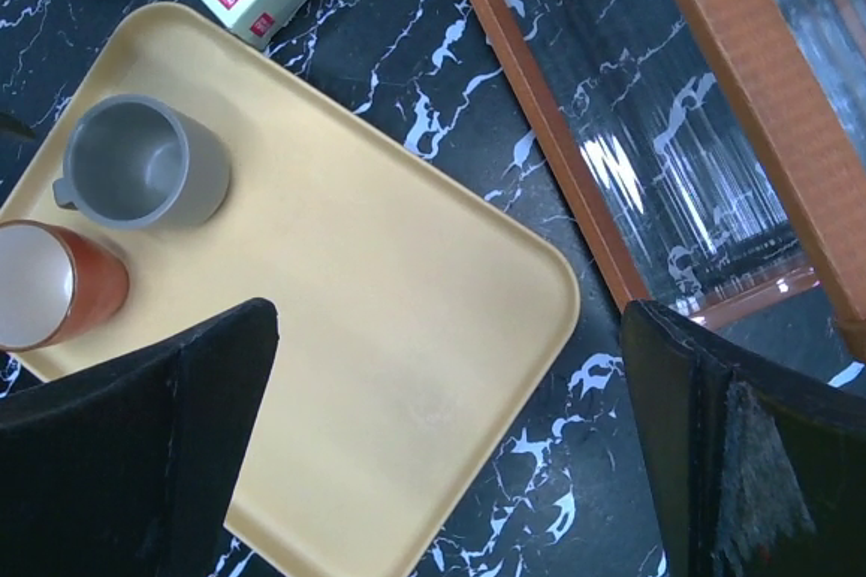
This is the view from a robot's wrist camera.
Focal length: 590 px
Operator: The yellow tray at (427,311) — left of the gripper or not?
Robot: Yes.
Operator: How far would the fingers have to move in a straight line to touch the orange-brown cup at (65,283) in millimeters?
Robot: ~233mm.
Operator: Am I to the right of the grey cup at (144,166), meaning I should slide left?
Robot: Yes.
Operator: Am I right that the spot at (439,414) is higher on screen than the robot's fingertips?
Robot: No.
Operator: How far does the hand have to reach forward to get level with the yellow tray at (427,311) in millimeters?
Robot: ~90mm.
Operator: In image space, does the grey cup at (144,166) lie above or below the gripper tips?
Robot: Above.
